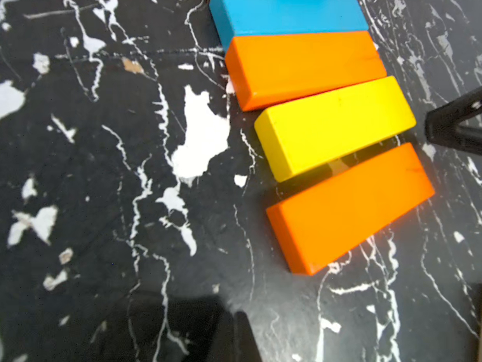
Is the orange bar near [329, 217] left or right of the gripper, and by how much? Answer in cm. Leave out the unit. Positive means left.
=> -4.0
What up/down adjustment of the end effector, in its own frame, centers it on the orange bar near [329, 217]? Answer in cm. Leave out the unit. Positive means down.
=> -2.5
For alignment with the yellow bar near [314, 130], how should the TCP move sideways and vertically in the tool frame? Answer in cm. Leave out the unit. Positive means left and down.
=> -3.6, -5.2
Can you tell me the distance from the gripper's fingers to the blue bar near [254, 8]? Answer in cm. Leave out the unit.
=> 13.1
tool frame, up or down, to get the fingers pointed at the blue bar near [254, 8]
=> up
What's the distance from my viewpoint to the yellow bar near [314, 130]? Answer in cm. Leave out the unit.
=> 11.9
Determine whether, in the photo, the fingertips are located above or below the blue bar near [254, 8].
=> below
